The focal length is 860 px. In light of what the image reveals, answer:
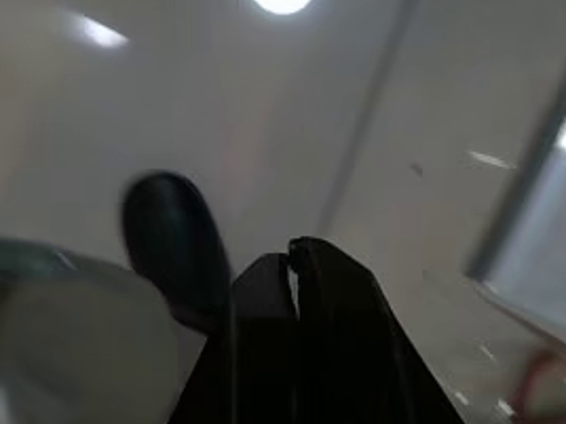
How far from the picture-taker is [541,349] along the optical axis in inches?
22.19

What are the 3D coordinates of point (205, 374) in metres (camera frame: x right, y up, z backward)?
(-0.007, -0.015, -0.080)

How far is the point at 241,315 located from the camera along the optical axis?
0.282 feet

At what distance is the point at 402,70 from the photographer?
61.9cm

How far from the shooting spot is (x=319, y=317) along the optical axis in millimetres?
85

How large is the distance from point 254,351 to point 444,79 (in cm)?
55.0

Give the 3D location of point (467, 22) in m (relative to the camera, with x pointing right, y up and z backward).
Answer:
(0.131, 0.136, -0.607)

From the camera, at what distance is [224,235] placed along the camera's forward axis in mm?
645

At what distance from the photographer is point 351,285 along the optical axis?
0.09 metres

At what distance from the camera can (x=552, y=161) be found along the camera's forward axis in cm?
57.3

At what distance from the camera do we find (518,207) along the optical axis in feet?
1.89

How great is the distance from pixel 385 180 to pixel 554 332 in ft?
0.49

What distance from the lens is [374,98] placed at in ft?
2.05

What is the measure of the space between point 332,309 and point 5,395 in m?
0.22

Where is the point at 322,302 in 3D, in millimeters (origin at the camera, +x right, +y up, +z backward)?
(4, -9, -85)

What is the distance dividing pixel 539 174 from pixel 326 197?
148 millimetres
